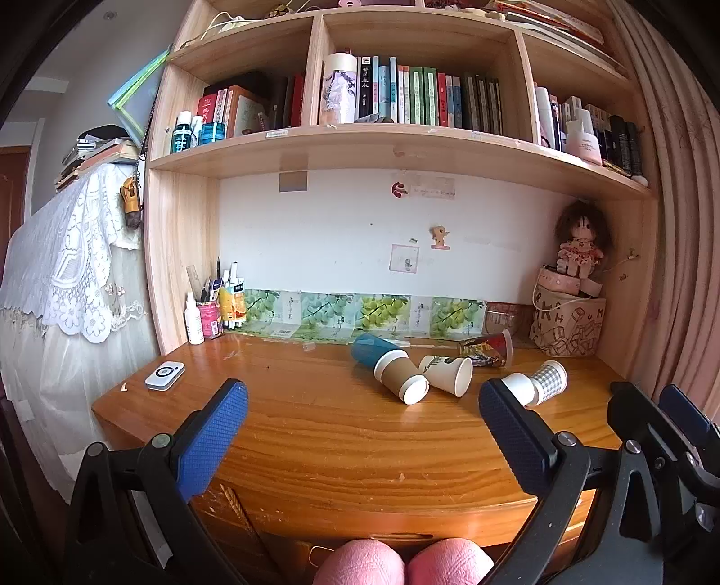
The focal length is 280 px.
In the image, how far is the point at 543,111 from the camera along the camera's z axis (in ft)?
1.134

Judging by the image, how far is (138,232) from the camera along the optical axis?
49.5 centimetres

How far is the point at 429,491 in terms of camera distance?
264mm

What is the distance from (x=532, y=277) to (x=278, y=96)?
0.822 metres

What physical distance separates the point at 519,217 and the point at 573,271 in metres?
0.209

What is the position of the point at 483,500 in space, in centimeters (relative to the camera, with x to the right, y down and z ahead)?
(14.2, 23.3, 23.8)

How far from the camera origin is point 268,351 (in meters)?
0.619

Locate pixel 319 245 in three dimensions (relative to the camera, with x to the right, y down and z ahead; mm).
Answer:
(-113, -150, 730)

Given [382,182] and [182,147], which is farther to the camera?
[382,182]

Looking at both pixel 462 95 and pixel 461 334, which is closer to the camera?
pixel 462 95

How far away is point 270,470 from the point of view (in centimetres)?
28.8

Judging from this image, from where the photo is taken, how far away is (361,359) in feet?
1.820

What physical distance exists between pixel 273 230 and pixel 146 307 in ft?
1.358

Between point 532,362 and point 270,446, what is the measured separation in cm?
59.2

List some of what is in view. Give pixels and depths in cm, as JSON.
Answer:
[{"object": "blue cup", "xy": [371, 351], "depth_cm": 53.7}, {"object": "red packet", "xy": [488, 349], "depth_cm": 52.6}, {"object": "doll", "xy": [581, 243], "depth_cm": 55.1}, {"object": "desk", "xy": [342, 455], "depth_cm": 32.7}, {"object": "leaf cup", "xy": [448, 374], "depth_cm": 44.2}]

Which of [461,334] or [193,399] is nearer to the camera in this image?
[193,399]

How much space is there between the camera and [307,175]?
683 millimetres

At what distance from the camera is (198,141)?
484mm
